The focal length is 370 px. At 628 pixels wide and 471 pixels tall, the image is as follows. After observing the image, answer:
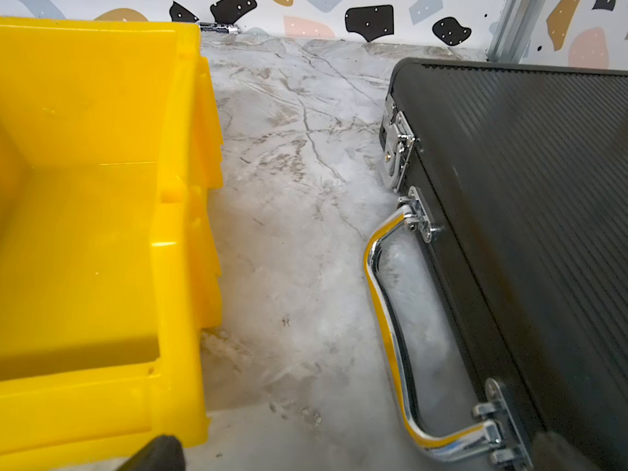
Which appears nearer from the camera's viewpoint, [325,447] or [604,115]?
[325,447]

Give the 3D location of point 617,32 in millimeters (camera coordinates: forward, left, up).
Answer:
(313, -287, 178)

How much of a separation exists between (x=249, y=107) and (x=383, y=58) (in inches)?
6.41

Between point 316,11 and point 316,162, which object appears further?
point 316,11

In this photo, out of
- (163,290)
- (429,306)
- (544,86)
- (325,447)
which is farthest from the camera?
(544,86)

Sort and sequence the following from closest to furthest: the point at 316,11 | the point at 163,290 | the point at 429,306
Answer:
the point at 163,290 → the point at 429,306 → the point at 316,11

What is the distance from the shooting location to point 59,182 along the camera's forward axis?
0.23 meters

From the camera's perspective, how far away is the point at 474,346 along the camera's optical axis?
15.2 centimetres

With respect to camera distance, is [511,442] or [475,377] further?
[475,377]

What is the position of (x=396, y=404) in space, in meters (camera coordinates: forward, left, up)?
(0.160, -0.038, -0.072)

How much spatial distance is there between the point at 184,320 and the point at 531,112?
20.7cm

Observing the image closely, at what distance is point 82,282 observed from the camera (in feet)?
0.63

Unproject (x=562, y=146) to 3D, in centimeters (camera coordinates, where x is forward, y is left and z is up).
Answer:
(18.0, -13.3, 4.4)

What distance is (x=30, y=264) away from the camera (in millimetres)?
197

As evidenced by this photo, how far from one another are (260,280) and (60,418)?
0.323ft

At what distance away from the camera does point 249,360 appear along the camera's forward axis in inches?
6.75

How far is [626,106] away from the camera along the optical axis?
21.6 centimetres

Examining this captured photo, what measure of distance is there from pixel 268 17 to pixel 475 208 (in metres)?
0.35

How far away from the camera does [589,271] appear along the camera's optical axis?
12.8 cm

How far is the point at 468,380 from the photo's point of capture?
0.543ft

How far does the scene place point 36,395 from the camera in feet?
0.39

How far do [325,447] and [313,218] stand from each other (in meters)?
0.12

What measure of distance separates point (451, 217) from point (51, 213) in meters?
0.21
